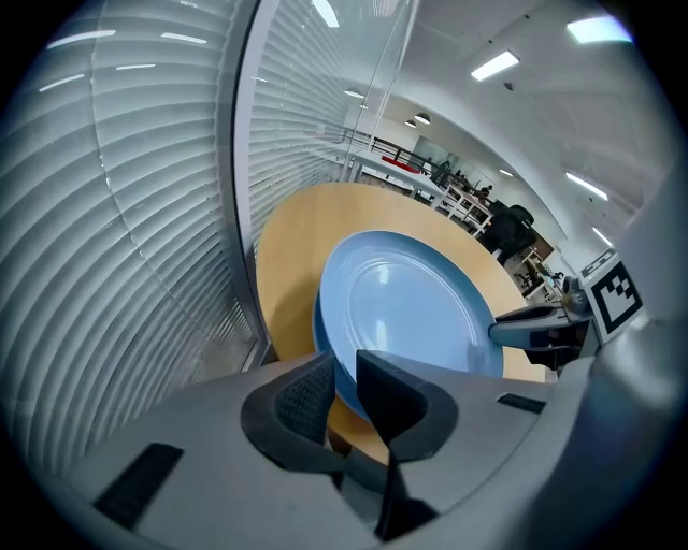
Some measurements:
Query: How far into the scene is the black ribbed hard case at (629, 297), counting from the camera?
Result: This photo doesn't show any black ribbed hard case.
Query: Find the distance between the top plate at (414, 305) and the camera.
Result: 0.171 m
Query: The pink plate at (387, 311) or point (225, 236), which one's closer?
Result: I can't spot any pink plate.
